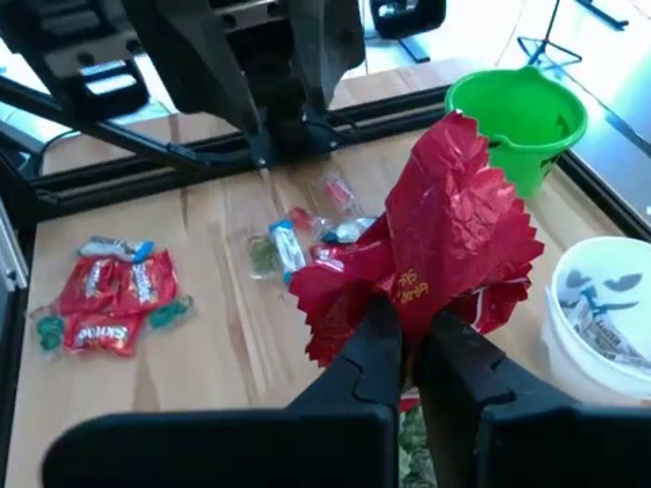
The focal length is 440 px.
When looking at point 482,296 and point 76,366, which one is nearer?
point 482,296

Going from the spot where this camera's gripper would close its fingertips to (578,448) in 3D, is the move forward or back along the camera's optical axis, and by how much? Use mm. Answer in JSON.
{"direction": "back", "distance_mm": 73}

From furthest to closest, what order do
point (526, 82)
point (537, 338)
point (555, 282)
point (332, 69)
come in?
point (526, 82), point (537, 338), point (555, 282), point (332, 69)

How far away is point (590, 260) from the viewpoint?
411 mm

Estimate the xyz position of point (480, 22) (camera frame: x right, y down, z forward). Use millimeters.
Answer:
(994, -1420, 2713)

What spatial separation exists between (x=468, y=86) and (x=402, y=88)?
0.245m

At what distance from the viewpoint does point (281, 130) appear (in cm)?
63.4

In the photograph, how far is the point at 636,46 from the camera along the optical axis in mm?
2422

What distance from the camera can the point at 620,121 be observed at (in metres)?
2.010

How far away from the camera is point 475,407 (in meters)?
0.059

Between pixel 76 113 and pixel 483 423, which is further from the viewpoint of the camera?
pixel 76 113

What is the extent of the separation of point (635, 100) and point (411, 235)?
8.694ft

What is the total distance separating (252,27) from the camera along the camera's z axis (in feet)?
0.683

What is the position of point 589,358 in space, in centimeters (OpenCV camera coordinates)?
(21.5, 9.4, 33.6)

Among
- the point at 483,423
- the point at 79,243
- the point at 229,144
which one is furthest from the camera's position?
the point at 229,144

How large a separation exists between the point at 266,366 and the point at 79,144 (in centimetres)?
50.3

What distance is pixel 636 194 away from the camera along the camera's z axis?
5.598 feet

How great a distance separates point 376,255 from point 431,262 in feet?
0.063

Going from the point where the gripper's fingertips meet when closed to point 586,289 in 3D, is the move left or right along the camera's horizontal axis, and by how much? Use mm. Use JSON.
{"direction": "right", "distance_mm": 256}

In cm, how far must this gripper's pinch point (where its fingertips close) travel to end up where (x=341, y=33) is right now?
14.1

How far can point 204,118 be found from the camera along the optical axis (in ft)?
2.503

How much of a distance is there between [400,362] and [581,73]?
280.3 centimetres

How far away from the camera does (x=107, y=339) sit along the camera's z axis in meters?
0.490

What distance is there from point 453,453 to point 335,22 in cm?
17.7

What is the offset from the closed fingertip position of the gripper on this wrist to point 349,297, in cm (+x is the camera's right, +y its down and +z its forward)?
(-1.6, -0.5, 0.6)

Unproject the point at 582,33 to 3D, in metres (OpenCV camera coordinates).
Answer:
(1.594, -1.312, 2.559)
